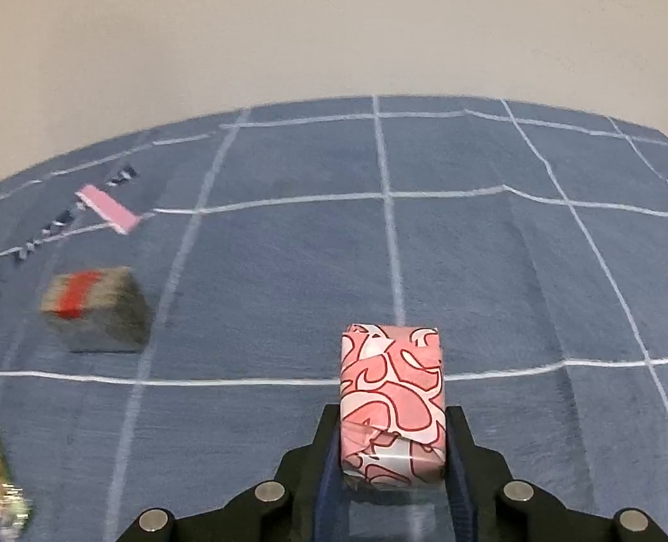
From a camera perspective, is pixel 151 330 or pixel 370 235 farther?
pixel 370 235

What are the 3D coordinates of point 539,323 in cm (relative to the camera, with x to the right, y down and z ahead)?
(9.5, 2.3, 16.4)

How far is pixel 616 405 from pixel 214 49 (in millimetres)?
418

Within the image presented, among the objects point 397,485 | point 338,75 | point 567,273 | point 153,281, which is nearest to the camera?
point 397,485

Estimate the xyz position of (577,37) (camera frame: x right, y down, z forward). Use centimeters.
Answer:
(22.2, -24.1, 27.8)

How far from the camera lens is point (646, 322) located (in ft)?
0.507

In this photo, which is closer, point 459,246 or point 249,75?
point 459,246

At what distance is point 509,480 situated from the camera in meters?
0.073

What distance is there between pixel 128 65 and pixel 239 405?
37.9 centimetres

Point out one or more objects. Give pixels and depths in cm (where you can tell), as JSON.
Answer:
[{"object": "red band", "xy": [79, 294]}, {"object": "small clear sachet", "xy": [3, 483]}, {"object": "pink-patterned packet", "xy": [392, 404], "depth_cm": 10.3}, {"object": "blue checked cloth", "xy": [521, 280], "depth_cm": 18.3}]

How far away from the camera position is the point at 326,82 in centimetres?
35.1

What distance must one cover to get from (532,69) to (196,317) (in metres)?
0.364

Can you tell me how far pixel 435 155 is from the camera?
269 mm

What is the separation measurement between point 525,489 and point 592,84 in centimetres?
40.9

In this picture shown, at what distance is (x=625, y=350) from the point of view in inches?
5.75

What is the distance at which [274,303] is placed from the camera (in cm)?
19.0

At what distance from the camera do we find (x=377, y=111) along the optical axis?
1.074ft

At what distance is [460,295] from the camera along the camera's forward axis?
0.180m
